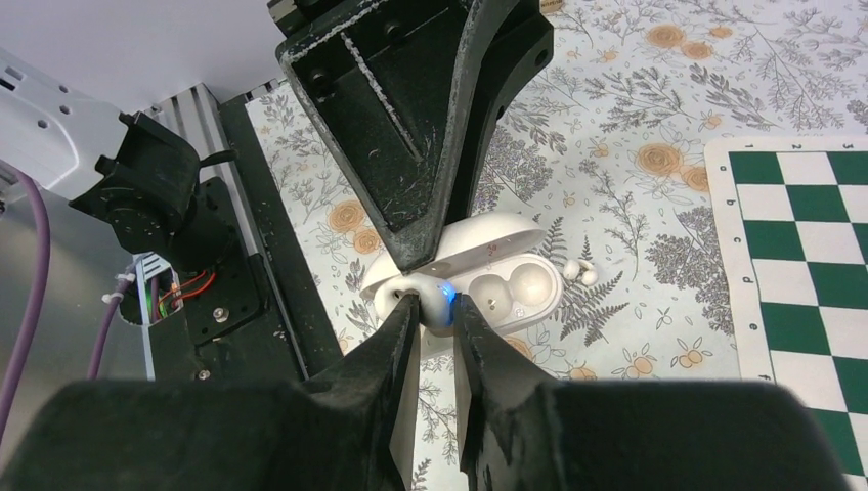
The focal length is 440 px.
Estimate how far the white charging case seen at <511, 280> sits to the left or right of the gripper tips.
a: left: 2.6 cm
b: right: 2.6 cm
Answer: b
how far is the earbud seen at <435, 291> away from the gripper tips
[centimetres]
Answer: 0.8 cm
